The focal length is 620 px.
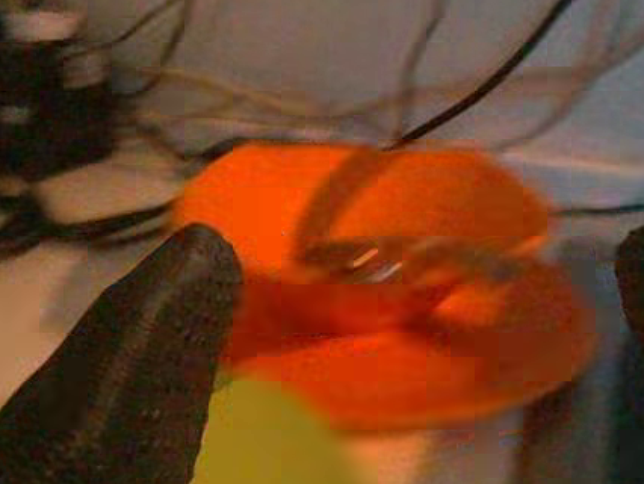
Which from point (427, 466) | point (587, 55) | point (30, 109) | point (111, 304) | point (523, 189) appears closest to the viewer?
point (111, 304)

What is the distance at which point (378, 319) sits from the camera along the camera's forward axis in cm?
28.8

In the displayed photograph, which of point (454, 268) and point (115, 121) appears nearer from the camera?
point (454, 268)

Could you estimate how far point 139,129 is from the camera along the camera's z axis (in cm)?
56.6

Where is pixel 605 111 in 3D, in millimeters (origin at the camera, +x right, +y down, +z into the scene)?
(194, -90, 399)

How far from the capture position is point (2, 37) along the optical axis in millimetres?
510

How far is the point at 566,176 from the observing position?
0.43m

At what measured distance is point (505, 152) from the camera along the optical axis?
1.467 feet

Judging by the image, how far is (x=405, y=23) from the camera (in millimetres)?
429

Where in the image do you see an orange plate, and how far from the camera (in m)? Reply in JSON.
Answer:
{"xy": [424, 365], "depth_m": 0.274}

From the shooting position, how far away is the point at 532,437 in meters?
0.24

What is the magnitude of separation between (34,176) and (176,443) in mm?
487

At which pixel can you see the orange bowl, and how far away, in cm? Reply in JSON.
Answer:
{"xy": [378, 229], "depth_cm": 37.1}

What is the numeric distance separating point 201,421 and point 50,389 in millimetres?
25

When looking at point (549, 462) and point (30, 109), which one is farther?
point (30, 109)

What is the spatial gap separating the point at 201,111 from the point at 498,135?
0.856 ft

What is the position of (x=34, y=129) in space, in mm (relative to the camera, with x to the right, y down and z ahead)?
(-229, -91, 506)

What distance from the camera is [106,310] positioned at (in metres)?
0.08
